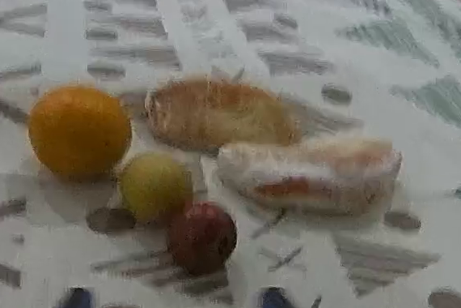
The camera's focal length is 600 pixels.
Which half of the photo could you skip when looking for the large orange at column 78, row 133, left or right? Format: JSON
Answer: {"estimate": "right"}
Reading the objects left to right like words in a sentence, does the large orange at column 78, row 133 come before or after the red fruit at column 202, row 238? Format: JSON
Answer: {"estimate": "before"}
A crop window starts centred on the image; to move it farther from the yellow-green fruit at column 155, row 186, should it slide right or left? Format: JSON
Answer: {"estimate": "right"}
